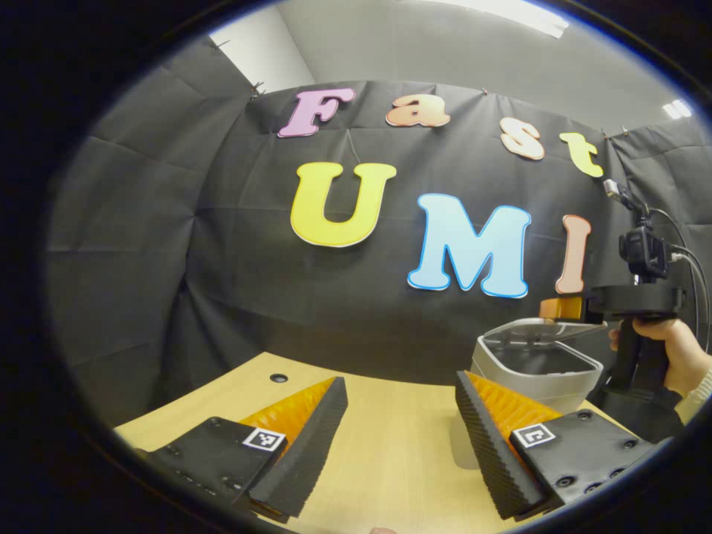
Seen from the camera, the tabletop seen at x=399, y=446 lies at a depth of 0.358 meters.
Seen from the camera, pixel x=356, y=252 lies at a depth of 0.688 meters.
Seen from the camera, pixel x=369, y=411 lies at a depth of 0.495 meters.
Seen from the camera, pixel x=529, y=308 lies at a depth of 0.573 meters.
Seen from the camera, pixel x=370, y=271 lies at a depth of 0.678 meters.
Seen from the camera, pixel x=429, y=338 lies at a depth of 0.640 meters.
